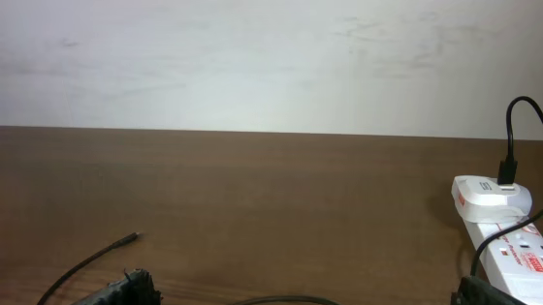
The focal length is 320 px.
Q1. If a text caption were centered exactly between the socket seen at x=525, y=257 and the charger seen at x=290, y=299, on which side of the caption would the charger seen at x=290, y=299 be: right or left?
A1. left

Q2. Mirror the photo across its vertical centre line. From the charger seen at x=290, y=299, which way is the socket seen at x=525, y=257 now, right or left?
A2. left

